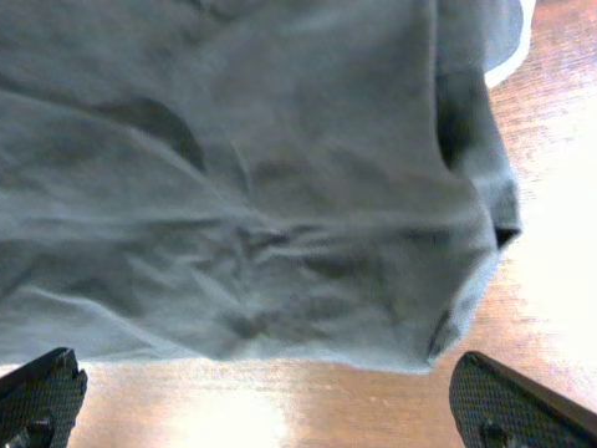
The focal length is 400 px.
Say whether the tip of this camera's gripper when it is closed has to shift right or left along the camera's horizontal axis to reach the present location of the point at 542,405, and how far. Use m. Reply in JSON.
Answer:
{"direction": "right", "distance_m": 0.048}

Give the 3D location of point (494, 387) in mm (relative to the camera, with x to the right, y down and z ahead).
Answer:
(38, 32, 82)

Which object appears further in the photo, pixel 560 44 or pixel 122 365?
pixel 122 365

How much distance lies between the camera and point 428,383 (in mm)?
177

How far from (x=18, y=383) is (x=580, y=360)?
176 millimetres

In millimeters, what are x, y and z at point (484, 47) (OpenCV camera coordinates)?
(48, -46, 108)

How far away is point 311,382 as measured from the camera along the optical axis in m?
0.192

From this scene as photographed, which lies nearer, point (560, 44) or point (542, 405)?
point (542, 405)

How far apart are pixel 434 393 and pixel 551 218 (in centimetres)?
9.2

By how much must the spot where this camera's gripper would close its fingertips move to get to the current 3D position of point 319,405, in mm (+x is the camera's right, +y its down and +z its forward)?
(18, 54, 105)

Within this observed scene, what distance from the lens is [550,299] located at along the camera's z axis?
0.471ft

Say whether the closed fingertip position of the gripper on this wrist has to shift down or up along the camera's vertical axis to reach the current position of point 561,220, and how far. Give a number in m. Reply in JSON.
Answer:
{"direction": "up", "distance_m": 0.035}

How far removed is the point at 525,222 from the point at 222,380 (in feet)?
0.514

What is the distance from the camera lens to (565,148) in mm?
118

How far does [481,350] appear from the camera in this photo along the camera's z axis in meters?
0.161

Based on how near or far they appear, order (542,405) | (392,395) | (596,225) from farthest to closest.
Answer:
1. (392,395)
2. (596,225)
3. (542,405)

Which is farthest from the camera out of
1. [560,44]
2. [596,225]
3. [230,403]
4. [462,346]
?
[230,403]

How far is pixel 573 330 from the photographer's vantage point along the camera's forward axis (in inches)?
5.83

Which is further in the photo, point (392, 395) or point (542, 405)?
point (392, 395)

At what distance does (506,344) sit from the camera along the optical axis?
0.157 meters

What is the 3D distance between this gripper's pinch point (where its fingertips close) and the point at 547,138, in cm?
10.0

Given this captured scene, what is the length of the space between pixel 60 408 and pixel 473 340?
0.141m

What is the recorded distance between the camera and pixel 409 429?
0.638 ft

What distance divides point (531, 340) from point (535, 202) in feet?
0.189

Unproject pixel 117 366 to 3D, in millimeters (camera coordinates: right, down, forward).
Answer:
(-103, 81, 222)

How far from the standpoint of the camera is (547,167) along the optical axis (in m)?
0.122
